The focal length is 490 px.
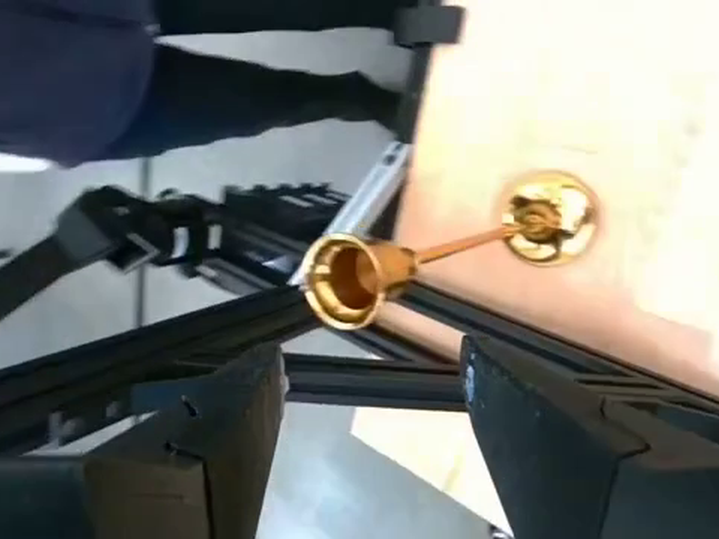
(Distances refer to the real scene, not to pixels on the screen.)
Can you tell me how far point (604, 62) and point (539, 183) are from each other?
0.276ft

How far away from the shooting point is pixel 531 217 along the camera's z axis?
0.360 metres

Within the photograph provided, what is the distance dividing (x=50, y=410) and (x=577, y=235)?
0.331 meters

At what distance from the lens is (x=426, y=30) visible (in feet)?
1.236

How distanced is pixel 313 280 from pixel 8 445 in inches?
5.98

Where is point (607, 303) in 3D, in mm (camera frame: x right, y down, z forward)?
(169, 23, 344)

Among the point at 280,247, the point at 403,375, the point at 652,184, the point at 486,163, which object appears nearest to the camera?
the point at 403,375

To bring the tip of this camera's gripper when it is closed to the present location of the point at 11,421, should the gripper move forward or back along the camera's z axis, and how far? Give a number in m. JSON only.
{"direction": "forward", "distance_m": 0.086}

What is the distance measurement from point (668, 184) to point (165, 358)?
0.318 metres

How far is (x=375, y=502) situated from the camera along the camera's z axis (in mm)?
1270

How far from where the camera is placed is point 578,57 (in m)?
0.330

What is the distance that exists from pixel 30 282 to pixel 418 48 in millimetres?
407

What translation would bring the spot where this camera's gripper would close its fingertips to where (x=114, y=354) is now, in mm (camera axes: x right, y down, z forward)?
(-133, 25, 138)

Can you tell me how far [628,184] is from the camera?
32.6 cm

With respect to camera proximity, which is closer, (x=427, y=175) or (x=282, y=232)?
(x=427, y=175)

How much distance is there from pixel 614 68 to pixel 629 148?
0.052 m

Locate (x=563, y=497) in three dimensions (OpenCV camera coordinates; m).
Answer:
(0.029, 0.032, 0.070)

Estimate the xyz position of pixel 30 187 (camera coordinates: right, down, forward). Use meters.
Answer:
(-1.508, -0.375, 2.109)

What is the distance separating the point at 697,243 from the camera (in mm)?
309

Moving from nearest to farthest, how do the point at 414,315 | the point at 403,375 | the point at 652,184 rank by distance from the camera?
the point at 403,375 < the point at 652,184 < the point at 414,315

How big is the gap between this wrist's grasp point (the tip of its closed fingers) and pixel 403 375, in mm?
172

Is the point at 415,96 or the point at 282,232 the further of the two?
the point at 282,232

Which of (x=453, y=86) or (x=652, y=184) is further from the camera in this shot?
(x=453, y=86)

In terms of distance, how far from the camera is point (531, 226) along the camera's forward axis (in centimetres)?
36.0

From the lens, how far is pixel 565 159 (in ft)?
1.131

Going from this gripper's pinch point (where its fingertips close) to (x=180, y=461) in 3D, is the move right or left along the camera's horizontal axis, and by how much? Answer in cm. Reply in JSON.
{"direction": "left", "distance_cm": 2.3}

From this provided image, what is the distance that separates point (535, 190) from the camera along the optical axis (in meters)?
0.358
